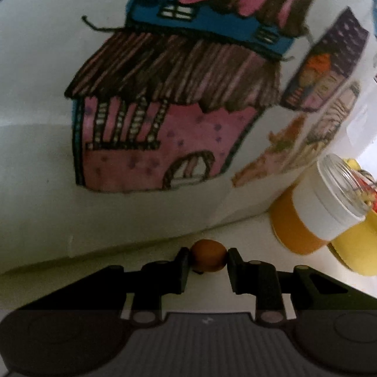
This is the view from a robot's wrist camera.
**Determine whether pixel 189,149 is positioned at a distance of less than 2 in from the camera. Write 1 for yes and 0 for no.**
0

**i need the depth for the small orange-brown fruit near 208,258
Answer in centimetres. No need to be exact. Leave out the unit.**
14

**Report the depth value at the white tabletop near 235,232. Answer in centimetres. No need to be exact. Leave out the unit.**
21

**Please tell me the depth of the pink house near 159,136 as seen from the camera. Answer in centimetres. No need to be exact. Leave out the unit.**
8

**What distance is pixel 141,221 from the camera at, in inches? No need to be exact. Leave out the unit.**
4

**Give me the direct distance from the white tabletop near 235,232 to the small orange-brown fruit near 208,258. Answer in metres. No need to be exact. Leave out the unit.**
0.08

